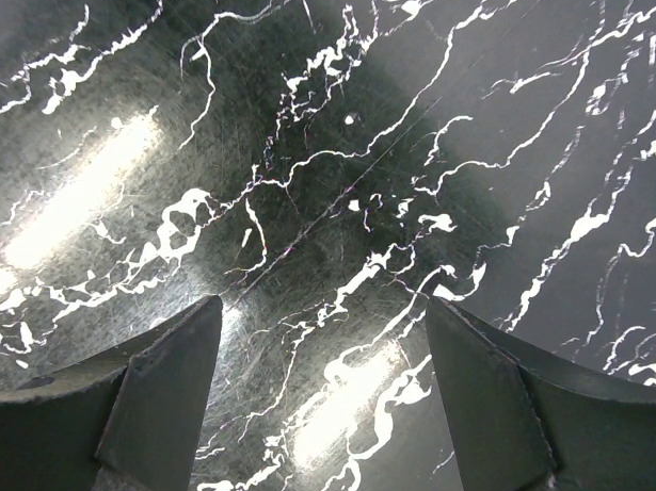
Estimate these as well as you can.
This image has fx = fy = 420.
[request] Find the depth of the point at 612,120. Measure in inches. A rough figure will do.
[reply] 11
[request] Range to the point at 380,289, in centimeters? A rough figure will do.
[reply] 25
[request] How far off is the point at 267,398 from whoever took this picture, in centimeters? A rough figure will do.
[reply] 25
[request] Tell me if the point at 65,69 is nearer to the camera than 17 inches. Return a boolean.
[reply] True
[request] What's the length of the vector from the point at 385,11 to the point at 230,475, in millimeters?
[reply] 290
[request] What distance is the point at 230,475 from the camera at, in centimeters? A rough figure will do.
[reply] 25
